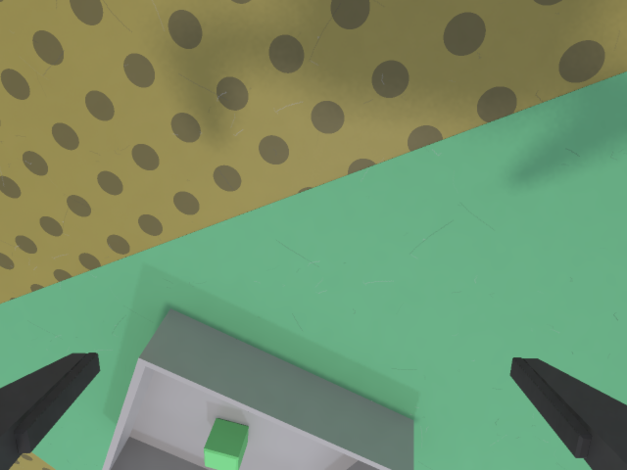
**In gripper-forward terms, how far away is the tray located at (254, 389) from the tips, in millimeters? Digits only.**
96

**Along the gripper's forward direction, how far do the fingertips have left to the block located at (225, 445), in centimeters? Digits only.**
13.0

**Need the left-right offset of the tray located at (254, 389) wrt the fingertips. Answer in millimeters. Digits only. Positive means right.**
-28

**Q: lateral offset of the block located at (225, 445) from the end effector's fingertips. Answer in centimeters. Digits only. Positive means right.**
-5.2

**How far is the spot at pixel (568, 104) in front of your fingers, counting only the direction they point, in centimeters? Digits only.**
4.6

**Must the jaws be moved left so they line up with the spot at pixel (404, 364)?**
no

